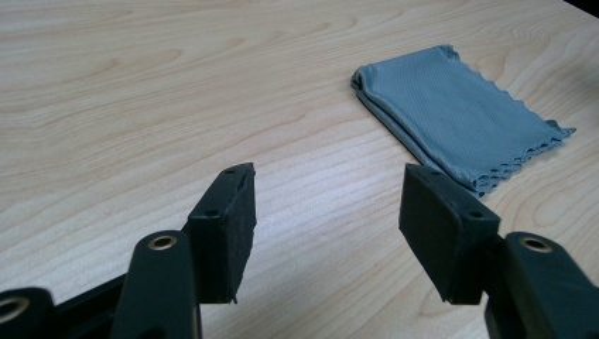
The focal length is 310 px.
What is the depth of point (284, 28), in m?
0.263
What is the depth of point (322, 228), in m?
0.153
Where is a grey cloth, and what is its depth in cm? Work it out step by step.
Position in the image: (468, 130)
Edges: (376, 64), (524, 163)
Span in the image = √((524 − 376)² + (163 − 64)²) = 178 px
Real span ≈ 12.2 cm
Distance = focal length × real span ÷ span in the image = 310 × 12.2 ÷ 178 = 21.2 cm
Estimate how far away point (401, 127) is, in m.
0.200
